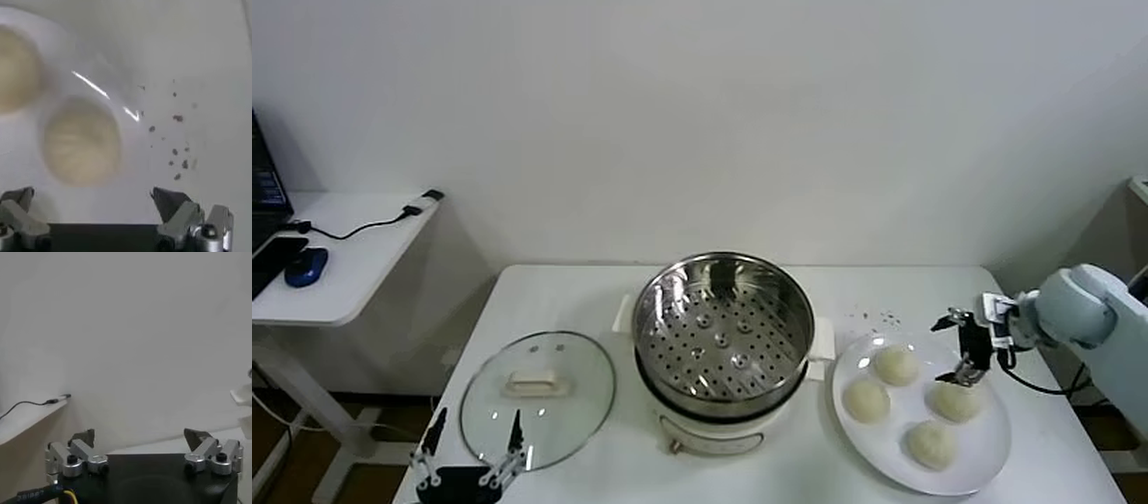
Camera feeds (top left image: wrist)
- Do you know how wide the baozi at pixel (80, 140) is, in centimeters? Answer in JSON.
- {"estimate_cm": 8.3}
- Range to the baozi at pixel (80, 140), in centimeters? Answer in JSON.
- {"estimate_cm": 33.6}
